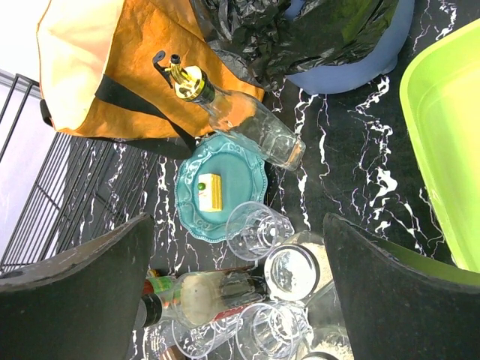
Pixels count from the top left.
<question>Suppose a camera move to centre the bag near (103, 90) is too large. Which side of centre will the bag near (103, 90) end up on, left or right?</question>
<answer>right</answer>
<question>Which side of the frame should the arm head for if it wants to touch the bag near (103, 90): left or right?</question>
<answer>left</answer>
